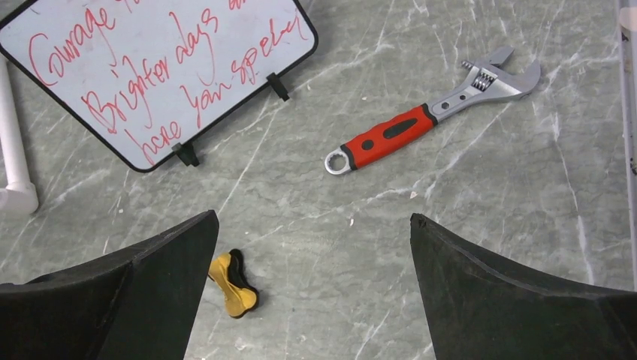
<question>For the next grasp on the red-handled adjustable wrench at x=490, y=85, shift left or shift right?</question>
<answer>right</answer>
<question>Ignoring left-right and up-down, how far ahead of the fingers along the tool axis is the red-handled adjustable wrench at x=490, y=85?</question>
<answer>22.4 centimeters</answer>
